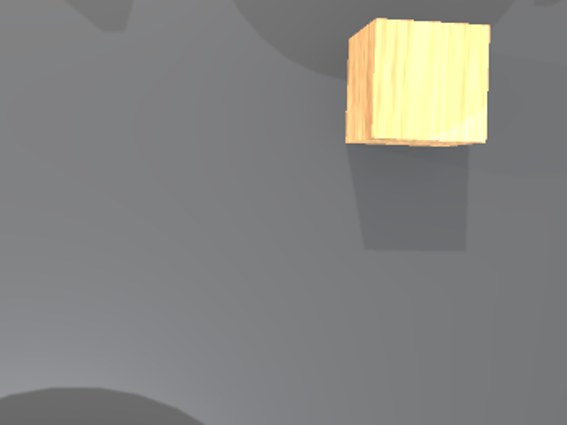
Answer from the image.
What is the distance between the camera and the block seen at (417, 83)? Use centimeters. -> 17 cm
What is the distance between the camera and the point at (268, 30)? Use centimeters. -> 19 cm
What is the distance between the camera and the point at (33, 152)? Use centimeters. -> 19 cm
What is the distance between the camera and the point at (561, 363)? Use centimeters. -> 21 cm
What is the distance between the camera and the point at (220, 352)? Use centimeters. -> 19 cm
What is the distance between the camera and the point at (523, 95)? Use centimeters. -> 20 cm
